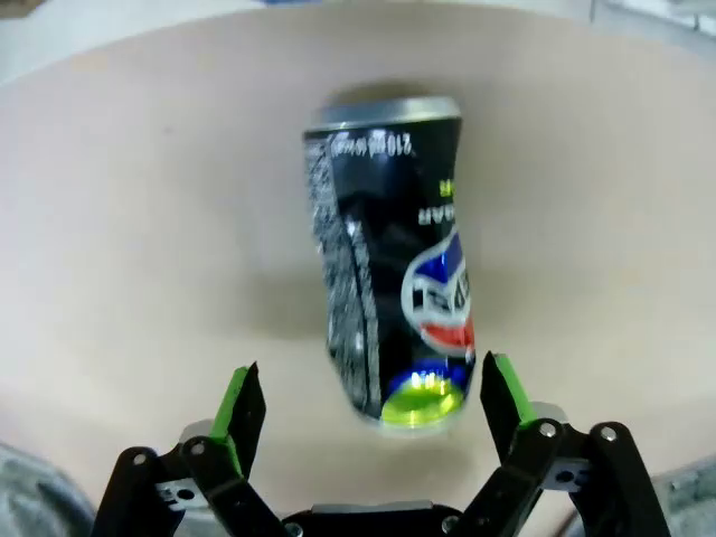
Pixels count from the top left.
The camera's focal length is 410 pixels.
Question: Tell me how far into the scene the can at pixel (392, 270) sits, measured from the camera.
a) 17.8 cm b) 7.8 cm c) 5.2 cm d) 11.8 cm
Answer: d)

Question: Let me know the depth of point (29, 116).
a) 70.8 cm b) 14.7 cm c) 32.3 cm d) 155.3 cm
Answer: b)

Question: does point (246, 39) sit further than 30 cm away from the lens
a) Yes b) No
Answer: b)

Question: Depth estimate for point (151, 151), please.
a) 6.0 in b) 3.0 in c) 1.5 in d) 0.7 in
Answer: a)

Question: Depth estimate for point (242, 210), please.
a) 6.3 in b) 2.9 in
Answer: a)

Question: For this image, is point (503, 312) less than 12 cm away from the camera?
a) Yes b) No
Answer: b)

